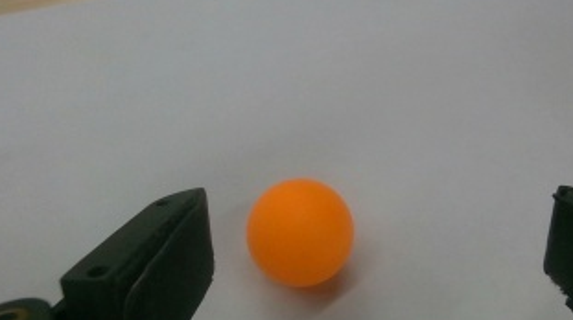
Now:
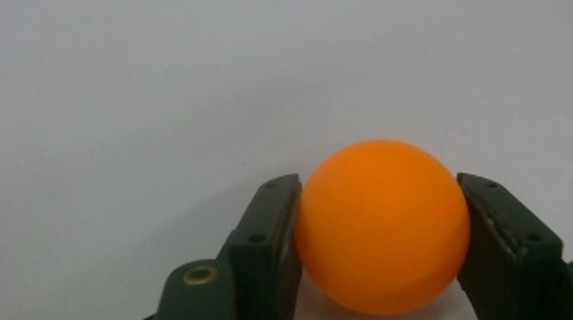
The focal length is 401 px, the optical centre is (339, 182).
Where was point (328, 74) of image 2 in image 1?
[268, 135]
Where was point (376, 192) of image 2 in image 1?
[287, 209]
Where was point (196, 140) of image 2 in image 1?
[171, 190]
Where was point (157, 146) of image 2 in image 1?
[143, 196]
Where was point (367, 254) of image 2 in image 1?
[283, 249]
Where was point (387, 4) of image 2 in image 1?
[313, 80]
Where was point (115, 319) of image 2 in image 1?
hidden
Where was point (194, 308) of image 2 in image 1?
on the gripper
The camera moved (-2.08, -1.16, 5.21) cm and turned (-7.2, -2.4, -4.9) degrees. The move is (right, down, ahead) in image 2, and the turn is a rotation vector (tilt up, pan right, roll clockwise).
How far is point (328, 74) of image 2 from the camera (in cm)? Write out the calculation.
In image 1: (268, 135)
Lens distortion: small
With the camera's turn undone = (268, 135) rotated by (7.2, 2.4, 4.9) degrees = (290, 78)
Disparity in x = 290 - 328 = -38 px
Pixels from centre = 290 - 339 = -49 px
Depth = (focal length * move right - pixels from centre * move ahead) / disparity = (401 * (-2.08) - (-49) * 5.21) / (-38) = (-834.08 - (-255.29)) / (-38) = -578.79 / (-38) = 15.2 cm
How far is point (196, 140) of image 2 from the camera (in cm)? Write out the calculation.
In image 1: (171, 190)
Lens distortion: small
With the camera's turn undone = (171, 190) rotated by (7.2, 2.4, 4.9) degrees = (191, 126)
Disparity in y = 126 - 140 = -14 px
Pixels from centre = 126 - 182 = -56 px
Depth = (focal length * move down - pixels from centre * move ahead) / disparity = (401 * (-1.16) - (-56) * 5.21) / (-14) = (-465.16 - (-291.76)) / (-14) = -173.4 / (-14) = 12.4 cm
